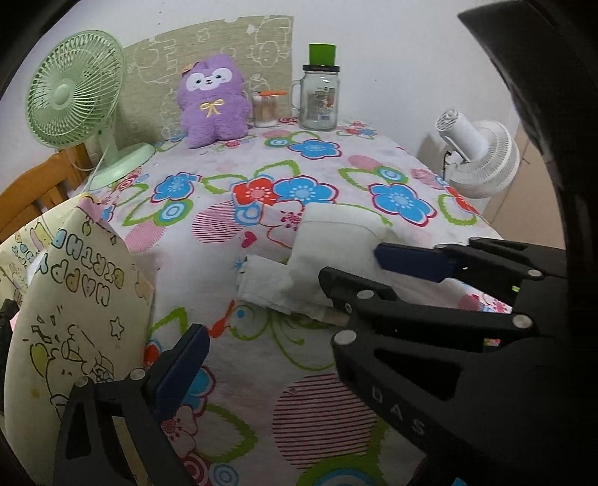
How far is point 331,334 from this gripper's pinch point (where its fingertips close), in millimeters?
25

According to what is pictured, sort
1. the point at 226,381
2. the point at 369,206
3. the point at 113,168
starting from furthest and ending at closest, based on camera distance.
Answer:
the point at 113,168
the point at 369,206
the point at 226,381

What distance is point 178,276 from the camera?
6.61 inches

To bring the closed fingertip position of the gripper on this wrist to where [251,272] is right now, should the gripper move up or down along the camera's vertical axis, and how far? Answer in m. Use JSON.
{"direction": "up", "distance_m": 0.027}

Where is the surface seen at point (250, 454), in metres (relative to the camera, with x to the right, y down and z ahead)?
(-0.027, 0.104, 0.089)

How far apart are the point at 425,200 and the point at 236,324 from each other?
249 millimetres

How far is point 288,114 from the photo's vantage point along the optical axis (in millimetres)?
475

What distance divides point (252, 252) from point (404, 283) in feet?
0.403

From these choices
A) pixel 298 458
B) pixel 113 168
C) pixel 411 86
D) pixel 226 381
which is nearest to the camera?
pixel 298 458

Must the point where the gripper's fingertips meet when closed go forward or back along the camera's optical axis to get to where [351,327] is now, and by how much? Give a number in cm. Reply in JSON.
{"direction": "back", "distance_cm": 5.0}

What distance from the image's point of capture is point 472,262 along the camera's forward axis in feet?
0.320

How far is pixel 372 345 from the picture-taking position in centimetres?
6.3

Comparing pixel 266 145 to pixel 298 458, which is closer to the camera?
pixel 298 458

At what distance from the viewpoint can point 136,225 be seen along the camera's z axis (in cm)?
21.3

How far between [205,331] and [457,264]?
13.7 cm

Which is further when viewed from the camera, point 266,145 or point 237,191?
point 266,145

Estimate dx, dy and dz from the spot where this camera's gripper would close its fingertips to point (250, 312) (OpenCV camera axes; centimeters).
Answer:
(-3.4, 0.0, 1.8)

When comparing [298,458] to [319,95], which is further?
[319,95]

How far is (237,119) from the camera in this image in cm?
35.7

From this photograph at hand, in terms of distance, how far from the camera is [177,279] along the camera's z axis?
16.5 centimetres

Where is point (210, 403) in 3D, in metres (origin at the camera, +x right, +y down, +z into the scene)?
(-0.053, 0.082, 0.107)

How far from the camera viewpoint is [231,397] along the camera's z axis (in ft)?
0.365

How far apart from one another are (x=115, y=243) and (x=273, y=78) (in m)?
0.518

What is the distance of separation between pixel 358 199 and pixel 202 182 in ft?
0.640

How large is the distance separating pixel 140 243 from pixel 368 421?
245 millimetres

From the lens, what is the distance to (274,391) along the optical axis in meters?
0.115

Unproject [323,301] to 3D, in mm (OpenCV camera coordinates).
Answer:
(14, 25, 141)
